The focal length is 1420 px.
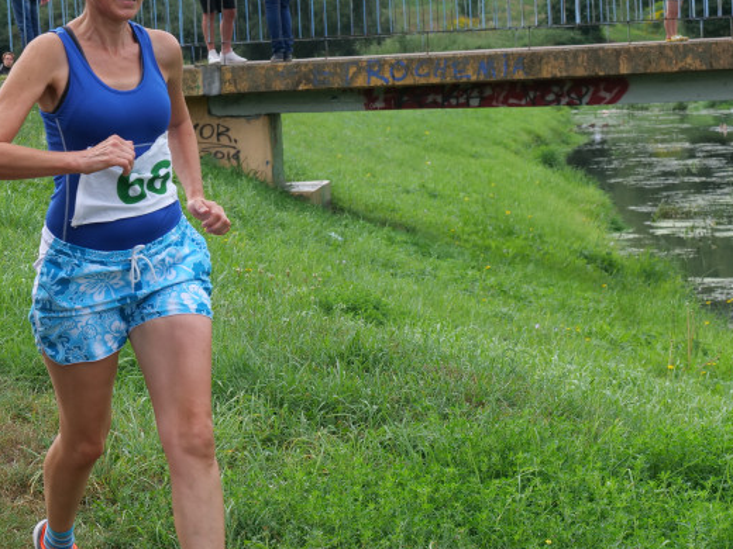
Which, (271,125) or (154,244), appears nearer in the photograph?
(154,244)

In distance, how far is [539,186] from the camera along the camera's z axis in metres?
23.5

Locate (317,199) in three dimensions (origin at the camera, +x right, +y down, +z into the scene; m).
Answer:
(-0.58, -0.89, 16.76)

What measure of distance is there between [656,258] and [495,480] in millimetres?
12477

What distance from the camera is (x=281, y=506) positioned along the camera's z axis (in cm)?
534

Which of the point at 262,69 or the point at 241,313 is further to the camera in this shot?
the point at 262,69

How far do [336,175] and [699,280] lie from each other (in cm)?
568

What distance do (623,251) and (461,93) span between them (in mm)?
3728

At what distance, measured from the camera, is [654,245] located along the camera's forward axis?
1937cm

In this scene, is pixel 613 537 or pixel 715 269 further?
pixel 715 269

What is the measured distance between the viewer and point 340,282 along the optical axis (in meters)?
10.8

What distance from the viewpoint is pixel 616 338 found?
11682 millimetres

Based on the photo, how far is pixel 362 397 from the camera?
6.89 meters

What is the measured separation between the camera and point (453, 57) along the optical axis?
15626mm

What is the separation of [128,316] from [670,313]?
1025 cm

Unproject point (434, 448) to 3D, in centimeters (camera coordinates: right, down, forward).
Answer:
(29, 74, 607)

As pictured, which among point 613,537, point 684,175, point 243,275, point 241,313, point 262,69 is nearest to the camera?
point 613,537

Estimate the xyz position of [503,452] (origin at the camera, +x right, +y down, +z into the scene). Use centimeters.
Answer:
(57, 74, 600)

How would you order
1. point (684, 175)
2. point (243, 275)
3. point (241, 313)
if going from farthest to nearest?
point (684, 175)
point (243, 275)
point (241, 313)

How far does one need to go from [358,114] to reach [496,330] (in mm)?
20206

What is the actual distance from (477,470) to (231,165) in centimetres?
1141

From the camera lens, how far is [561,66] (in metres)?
15.5

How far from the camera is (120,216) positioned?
13.2 ft
